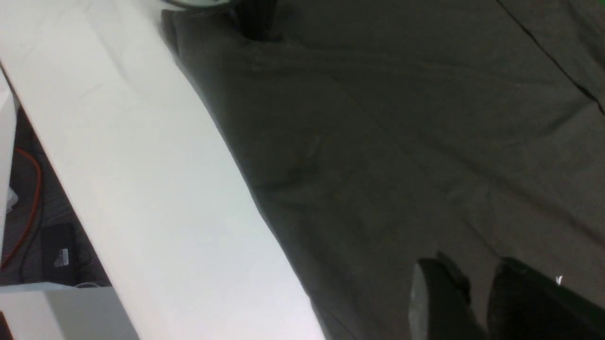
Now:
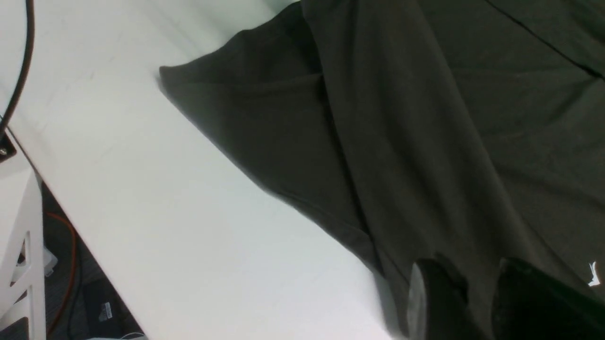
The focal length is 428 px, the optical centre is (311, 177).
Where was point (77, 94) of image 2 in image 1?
[70, 23]
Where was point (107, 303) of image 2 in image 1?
[65, 249]
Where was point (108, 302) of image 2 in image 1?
[66, 249]
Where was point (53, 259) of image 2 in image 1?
[13, 196]
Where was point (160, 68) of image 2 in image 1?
[163, 11]
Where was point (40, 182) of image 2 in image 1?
[18, 108]
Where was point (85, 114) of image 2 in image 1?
[76, 45]
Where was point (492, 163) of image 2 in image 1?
[480, 165]
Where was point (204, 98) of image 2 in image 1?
[204, 51]
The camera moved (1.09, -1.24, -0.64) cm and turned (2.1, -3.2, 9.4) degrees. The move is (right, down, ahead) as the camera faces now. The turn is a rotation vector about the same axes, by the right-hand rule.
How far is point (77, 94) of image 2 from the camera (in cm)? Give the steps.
Same point in image 1: (70, 23)
Lens distortion: small
Without the rotation = (70, 23) rotated by (-2.1, 3.2, -9.4) degrees = (83, 82)
Disparity in y = 82 - 94 = -12 px
Pixels from centre = 82 - 177 = -95 px
Depth = (focal length × move down - pixels from centre × move ahead) / disparity = (428 × (-1.24) - (-95) × (-0.64)) / (-12) = (-530.72 - 60.8) / (-12) = -591.52 / (-12) = 49.3 cm
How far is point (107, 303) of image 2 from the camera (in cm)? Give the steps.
Same point in image 1: (65, 249)
Lens distortion: small
Without the rotation = (65, 249) rotated by (-2.1, 3.2, -9.4) degrees = (110, 299)
Disparity in y = 299 - 303 = -4 px, too small to triangulate
Depth by eye ≈ 126.1 cm
